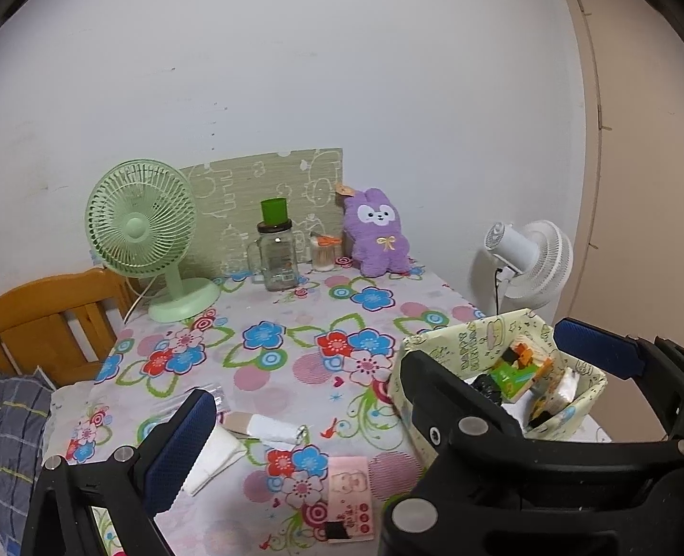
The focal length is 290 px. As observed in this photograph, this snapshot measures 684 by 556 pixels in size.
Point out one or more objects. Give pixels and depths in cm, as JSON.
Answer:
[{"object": "pink card", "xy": [349, 498], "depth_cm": 21.1}, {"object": "green desk fan", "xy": [142, 228], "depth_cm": 39.2}, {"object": "purple plush rabbit", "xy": [378, 238], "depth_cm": 64.2}, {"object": "white floor fan", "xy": [530, 262], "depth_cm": 72.5}]

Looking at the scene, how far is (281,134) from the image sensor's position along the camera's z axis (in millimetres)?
614

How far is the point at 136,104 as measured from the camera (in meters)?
0.465

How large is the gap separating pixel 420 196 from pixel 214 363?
0.658 meters

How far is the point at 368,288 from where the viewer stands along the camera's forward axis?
60.0cm

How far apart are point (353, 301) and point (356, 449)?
1.035ft

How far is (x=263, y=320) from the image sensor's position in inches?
20.03

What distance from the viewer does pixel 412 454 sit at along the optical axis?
26.0 centimetres

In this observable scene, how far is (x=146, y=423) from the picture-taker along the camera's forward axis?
288mm

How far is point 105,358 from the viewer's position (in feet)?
2.076

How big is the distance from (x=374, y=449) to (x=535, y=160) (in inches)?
41.81

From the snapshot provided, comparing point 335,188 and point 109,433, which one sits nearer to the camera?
point 109,433

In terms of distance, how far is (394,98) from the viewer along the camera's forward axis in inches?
25.37

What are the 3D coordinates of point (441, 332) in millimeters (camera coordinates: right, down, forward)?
(105, 56, 294)

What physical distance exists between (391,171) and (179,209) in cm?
52.3

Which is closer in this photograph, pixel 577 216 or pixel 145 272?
pixel 145 272

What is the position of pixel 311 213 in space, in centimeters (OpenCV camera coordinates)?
(-7.4, -16.1, 71.2)

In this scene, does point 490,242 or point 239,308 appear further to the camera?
point 490,242
